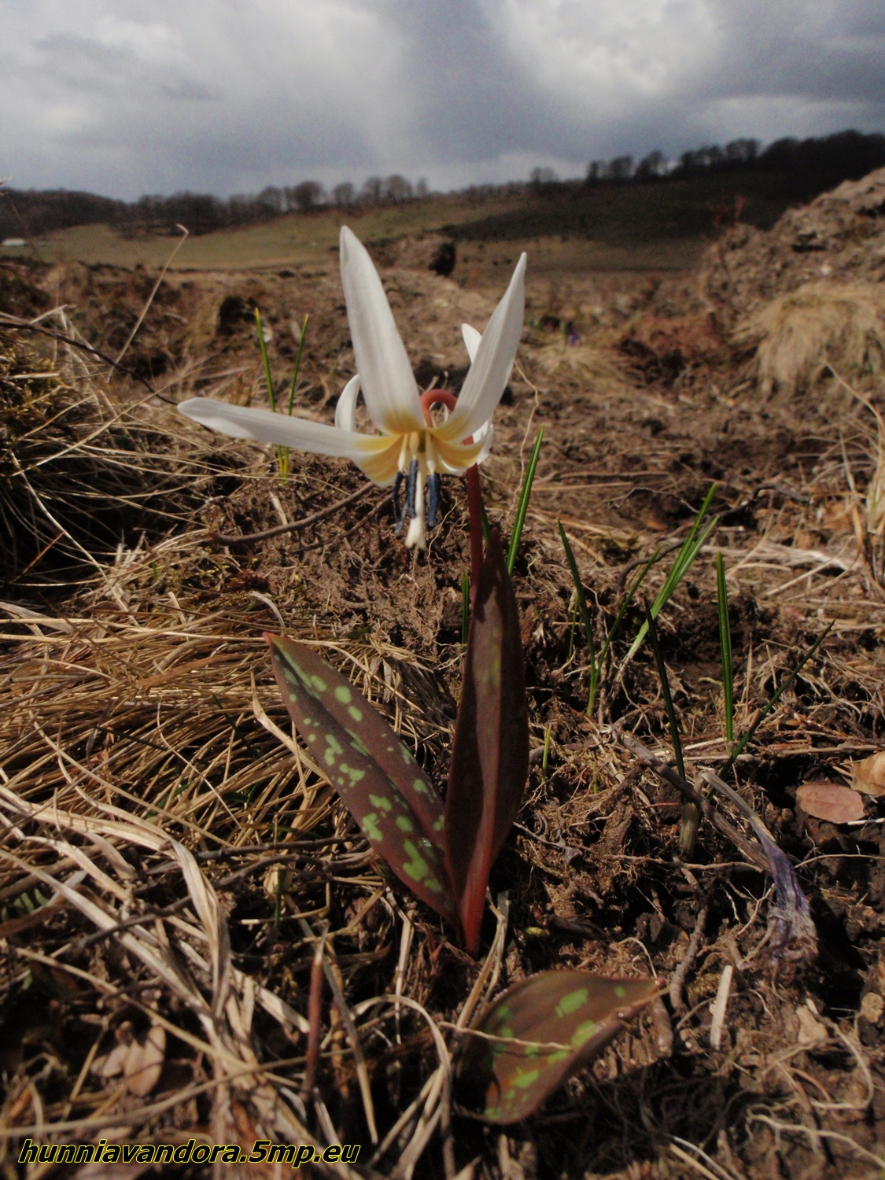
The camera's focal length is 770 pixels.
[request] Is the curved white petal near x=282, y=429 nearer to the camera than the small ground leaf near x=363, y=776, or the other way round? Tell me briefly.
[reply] It's the curved white petal.
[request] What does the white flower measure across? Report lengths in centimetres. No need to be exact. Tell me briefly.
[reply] I'd put it at 6 centimeters.
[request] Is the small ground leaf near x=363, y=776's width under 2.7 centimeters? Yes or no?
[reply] Yes
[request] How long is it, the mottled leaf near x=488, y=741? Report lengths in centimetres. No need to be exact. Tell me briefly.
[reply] Roughly 8 centimeters at its longest.
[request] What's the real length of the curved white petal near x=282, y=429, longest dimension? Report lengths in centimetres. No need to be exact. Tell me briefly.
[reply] Probably 4 centimeters.
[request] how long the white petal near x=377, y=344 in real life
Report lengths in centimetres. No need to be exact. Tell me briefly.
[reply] About 4 centimeters.
